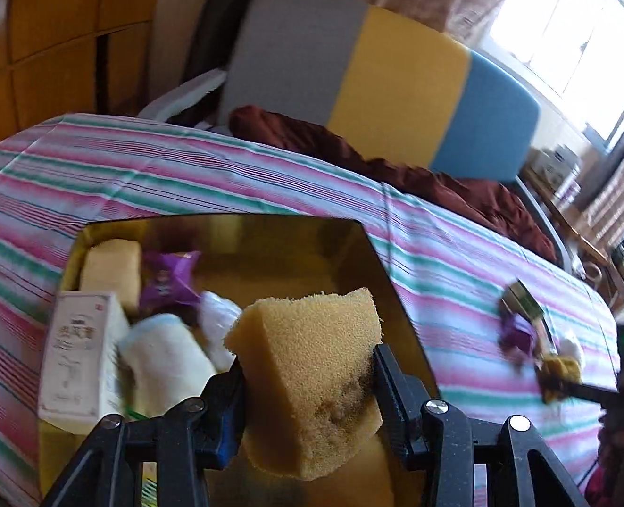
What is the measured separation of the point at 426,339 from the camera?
10.97 inches

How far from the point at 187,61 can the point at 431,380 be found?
1173 mm

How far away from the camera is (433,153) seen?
2.943 ft

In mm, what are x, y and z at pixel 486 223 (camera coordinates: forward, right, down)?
(507, 353, -66)

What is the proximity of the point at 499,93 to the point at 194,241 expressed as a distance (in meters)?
1.078

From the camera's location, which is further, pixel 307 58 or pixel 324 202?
pixel 307 58

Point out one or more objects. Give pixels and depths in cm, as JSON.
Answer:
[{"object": "gold-lined open box", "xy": [363, 245], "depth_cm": 27.9}, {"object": "white carton", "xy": [80, 354], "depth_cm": 13.2}, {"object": "rolled white cloth", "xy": [165, 359], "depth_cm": 15.9}, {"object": "purple packet", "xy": [170, 278], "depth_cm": 21.3}, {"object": "tan sponge wedge", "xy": [311, 368], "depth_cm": 9.1}, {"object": "pale sponge", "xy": [111, 269], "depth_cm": 19.7}]

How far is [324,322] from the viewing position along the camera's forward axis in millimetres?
105

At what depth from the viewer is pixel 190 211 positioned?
1.027 ft

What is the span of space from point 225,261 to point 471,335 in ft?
0.949

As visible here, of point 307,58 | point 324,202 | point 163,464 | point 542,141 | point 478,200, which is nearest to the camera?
point 163,464

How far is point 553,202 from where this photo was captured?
2.869ft

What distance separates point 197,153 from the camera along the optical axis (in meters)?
0.393

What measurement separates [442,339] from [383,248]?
13.2cm

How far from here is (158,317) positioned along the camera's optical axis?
18.2 centimetres

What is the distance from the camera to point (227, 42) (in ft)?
2.549

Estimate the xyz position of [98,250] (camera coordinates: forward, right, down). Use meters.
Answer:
(0.206, -0.190, -0.006)

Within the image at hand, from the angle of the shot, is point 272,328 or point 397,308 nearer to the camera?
point 272,328
